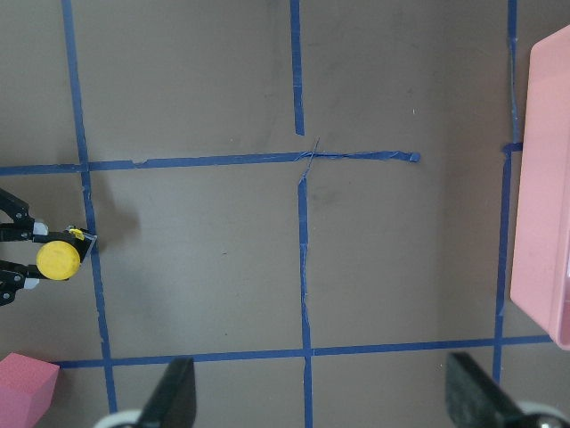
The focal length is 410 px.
Q: Now determine: the surface at (256, 293) or the surface at (45, 238), which is farther from the camera?
A: surface at (256, 293)
Q: Work out how far the surface at (327, 251) is from the camera's viewpoint. (Unit: inches) Digits only.
A: 19.1
Q: What is the distance between the camera and the surface at (456, 276), in inches? Digits only.
A: 19.4
Q: Please verify whether the lens is less than 9 inches from the surface at (257, 267). Write 1 for yes and 0 for no.
A: 0
Q: Please tell me the depth of the surface at (314, 407) as seen from the camera. (Unit: inches) Digits only.
A: 20.2
